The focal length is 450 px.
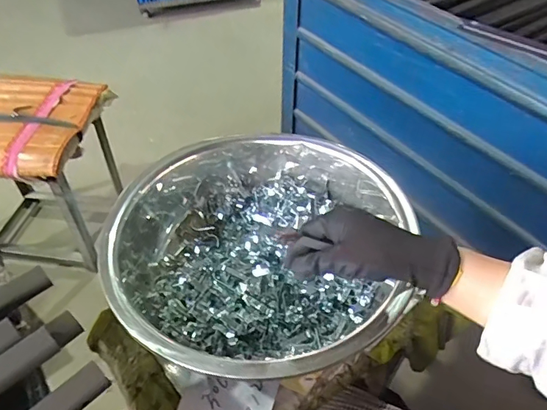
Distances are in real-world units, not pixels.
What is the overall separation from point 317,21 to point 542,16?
1.760 feet

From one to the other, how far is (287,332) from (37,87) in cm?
96.4

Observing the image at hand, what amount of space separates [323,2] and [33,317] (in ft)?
3.762

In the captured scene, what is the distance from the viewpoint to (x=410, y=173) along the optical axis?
1.094 meters

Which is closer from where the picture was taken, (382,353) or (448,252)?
(448,252)

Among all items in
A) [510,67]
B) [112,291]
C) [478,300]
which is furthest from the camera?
[510,67]

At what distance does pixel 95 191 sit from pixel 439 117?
1100 mm

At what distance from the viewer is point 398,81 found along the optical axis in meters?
0.990

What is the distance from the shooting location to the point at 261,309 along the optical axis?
1.859 ft

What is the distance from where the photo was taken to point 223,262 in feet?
1.929

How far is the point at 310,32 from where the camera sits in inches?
45.50

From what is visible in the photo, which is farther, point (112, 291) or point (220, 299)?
point (220, 299)

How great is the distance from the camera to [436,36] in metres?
0.878

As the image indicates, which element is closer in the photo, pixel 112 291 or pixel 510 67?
pixel 112 291

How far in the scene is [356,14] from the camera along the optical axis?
3.349ft

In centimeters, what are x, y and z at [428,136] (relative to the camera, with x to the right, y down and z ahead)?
(34.6, -15.4, 100.5)

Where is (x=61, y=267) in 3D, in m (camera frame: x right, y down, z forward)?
(-0.635, 0.188, 1.348)

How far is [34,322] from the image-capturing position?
49.81 inches

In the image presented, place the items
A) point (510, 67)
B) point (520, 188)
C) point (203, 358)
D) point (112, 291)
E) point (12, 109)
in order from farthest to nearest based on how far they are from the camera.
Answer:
point (12, 109) → point (520, 188) → point (510, 67) → point (112, 291) → point (203, 358)

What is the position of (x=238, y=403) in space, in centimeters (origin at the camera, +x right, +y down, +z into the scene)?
(-4.0, 22.6, 51.3)

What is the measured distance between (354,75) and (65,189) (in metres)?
0.762

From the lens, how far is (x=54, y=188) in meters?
1.095

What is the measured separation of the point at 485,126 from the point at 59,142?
0.900 meters
